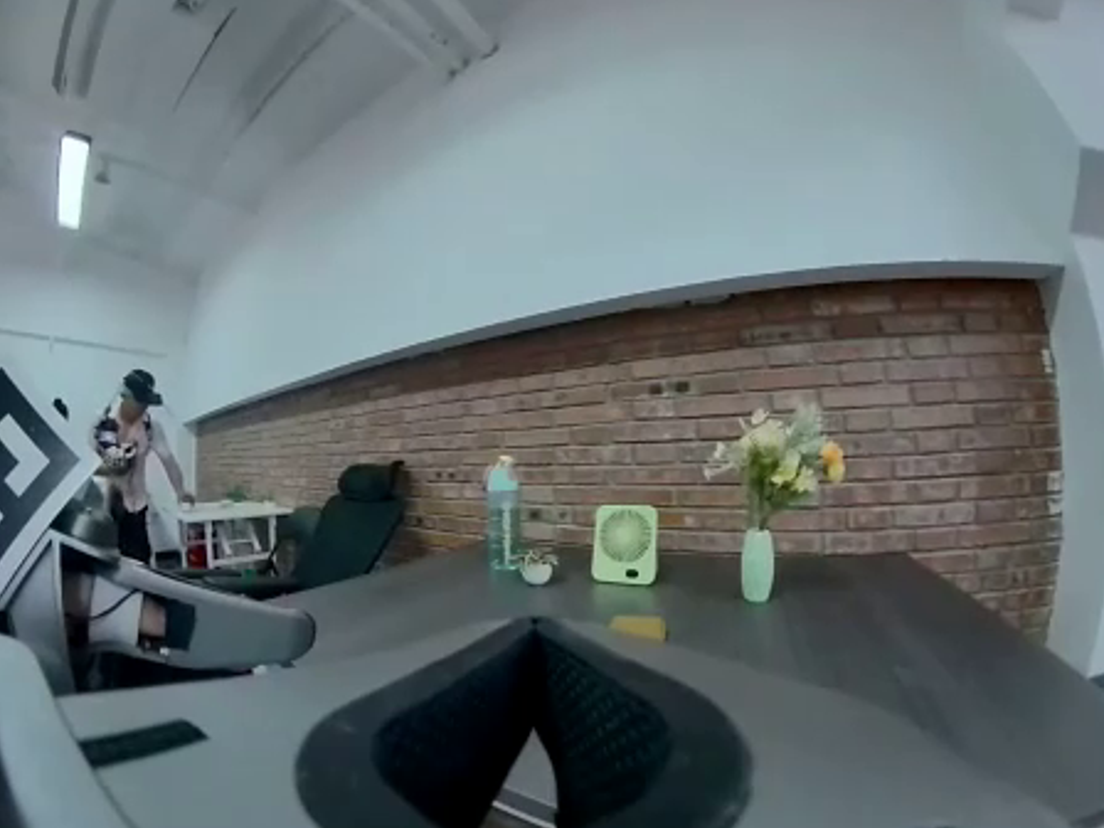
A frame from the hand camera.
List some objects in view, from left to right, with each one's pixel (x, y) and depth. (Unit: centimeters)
1. white table: [205, 523]; 140.4 cm
2. black chair: [358, 523]; 122.6 cm
3. teal water bottle: [503, 518]; 85.4 cm
4. small potted plant: [535, 565]; 73.9 cm
5. green square fan: [624, 535]; 75.9 cm
6. yellow sponge: [644, 627]; 49.0 cm
7. light green vase: [757, 545]; 57.5 cm
8. small potted plant: [782, 464]; 51.8 cm

